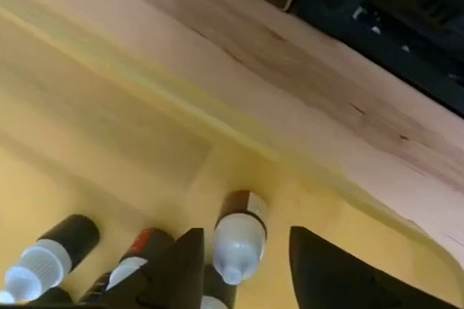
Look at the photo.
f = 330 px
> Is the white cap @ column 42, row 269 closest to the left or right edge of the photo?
left
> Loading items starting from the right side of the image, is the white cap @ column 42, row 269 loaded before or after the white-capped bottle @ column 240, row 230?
after
